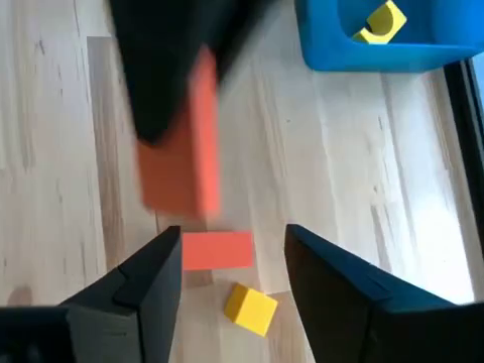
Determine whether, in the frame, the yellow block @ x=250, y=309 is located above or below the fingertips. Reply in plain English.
The yellow block @ x=250, y=309 appears below the fingertips in the frame.
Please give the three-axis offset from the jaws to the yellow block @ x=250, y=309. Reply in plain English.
Reaching the yellow block @ x=250, y=309 means the fingers travel 1.0 inches to the right, 5.3 inches down and 4.6 inches forward.
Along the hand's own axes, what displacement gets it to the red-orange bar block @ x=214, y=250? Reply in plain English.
The fingertips will meet the red-orange bar block @ x=214, y=250 after a gripper-frame move of 0.2 inches to the left, 3.5 inches down and 5.2 inches forward.
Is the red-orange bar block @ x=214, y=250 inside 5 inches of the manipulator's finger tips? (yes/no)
No.
